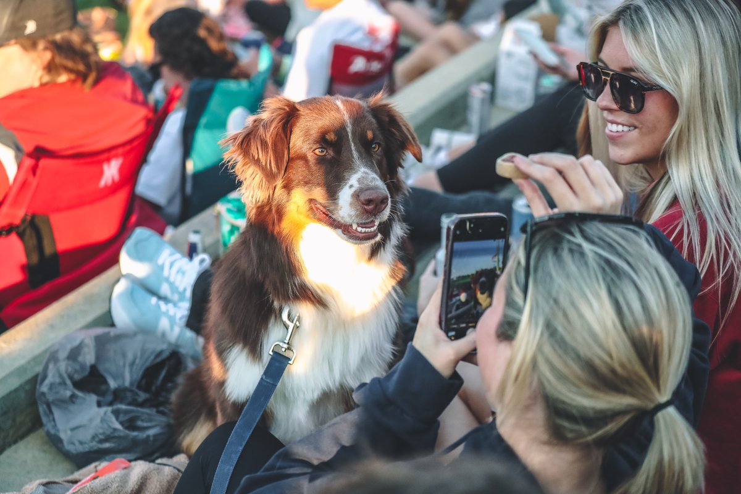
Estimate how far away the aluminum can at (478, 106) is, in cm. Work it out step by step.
Endpoints: (480, 82), (477, 137)
Physical size ≈ 38.9 cm
Size in pixels = √((480 − 477)² + (137 − 82)²) = 55 px
Focal length ≈ 710 px
Depth = focal length × physical size ÷ size in pixels = 710 × 38.9 ÷ 55 = 502.2 cm
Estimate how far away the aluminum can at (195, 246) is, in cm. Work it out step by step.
Endpoints: (192, 230), (192, 258)
Physical size ≈ 13.8 cm
Size in pixels = 258 − 230 = 28 px
Depth = focal length × physical size ÷ size in pixels = 710 × 13.8 ÷ 28 = 349.9 cm
